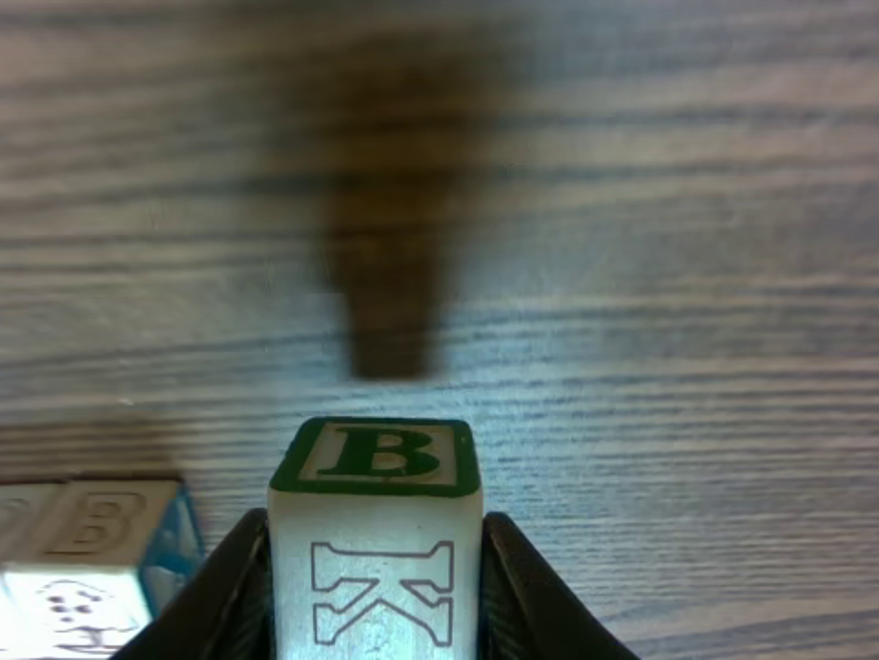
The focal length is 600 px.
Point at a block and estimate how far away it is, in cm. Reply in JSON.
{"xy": [374, 495], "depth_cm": 8.1}
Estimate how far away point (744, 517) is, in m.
0.143
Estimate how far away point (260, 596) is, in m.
0.079
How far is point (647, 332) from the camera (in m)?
0.123
